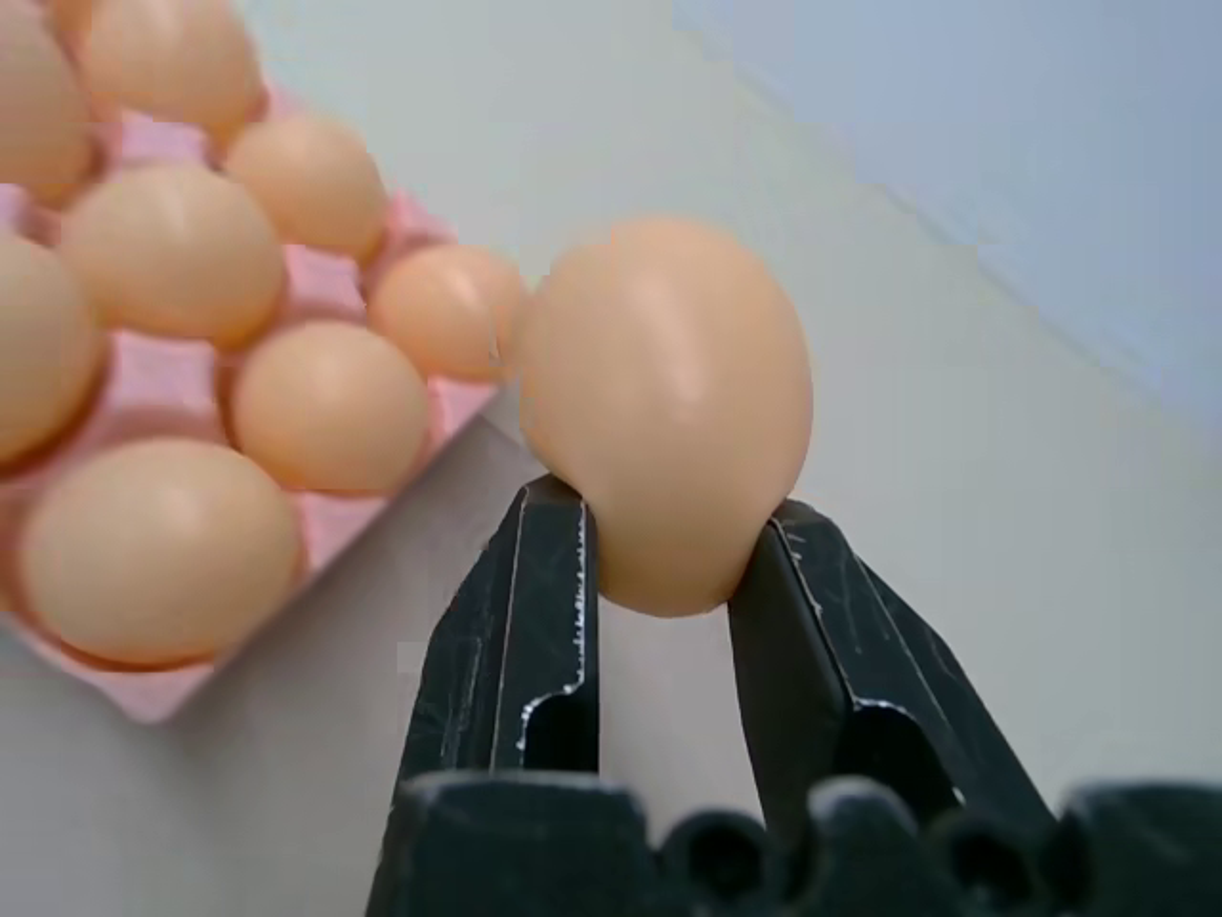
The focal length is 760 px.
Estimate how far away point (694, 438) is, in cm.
8.2
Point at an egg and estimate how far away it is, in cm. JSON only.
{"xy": [669, 400], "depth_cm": 8.3}
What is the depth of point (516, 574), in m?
0.073
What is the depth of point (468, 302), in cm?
18.9
